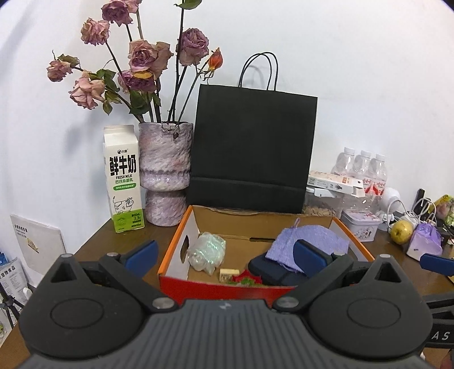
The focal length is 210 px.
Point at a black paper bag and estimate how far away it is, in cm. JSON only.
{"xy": [251, 153], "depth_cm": 43.3}
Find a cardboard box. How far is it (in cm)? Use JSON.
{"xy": [249, 233], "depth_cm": 45.8}
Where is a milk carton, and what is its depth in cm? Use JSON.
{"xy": [120, 140], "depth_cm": 39.0}
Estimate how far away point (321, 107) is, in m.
0.499
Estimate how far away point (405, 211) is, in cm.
48.7
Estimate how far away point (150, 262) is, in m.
0.123
